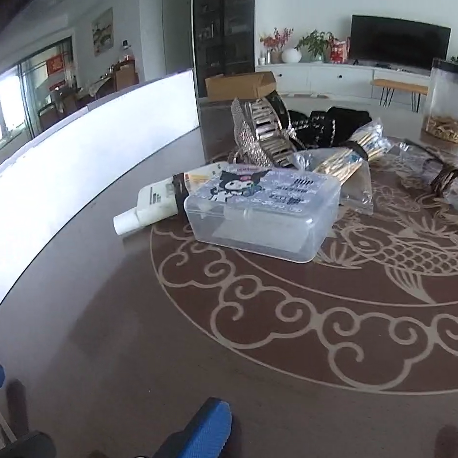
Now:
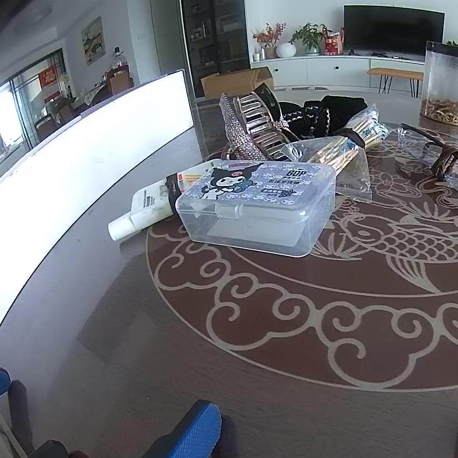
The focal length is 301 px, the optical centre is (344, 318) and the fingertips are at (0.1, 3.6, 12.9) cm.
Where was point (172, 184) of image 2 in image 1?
[179, 183]
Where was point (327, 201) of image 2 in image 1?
[331, 211]
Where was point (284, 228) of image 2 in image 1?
[290, 234]
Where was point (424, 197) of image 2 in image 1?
[422, 212]
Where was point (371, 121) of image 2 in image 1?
[375, 134]
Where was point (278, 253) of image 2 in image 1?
[281, 257]
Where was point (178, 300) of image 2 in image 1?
[182, 297]
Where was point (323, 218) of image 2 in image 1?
[327, 227]
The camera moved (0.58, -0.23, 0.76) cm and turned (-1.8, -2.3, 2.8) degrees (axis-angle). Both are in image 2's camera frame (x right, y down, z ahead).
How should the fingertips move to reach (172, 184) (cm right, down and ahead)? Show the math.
In image 1: (179, 183)
Lens distortion: too large to triangulate
Estimated depth ≈ 19.6 cm
Right of the camera ≈ -14.0 cm
Down from the camera ≈ -10.8 cm
Offset = (right, down, depth) − fingertips = (-14.0, -10.8, 19.6) − (0.1, 3.6, 12.9) = (-14.1, -14.4, 6.7) cm
Is that point where the fingertips would close? no
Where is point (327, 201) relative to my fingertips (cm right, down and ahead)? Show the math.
In image 1: (331, 211)
Lens distortion: small
Corrected for the turn = (331, 211) rotated by (1.8, 2.3, -2.8) degrees = (338, 201)
Shift in x = 338 − 327 = 11 px
Pixels from centre = 338 − 344 = -6 px
Depth = (focal length × move right − pixels from centre × move ahead) / shift = (301 × 0.58 − (-6) × 0.76) / 11 = (174.58 − (-4.56)) / 11 = 179.14 / 11 = 16.3 cm
Right of the camera ≈ -1.0 cm
Down from the camera ≈ -6.7 cm
Offset = (right, down, depth) − fingertips = (-1.0, -6.7, 16.3) − (0.1, 3.6, 12.9) = (-1.1, -10.3, 3.4) cm
Is that point where the fingertips would close? no
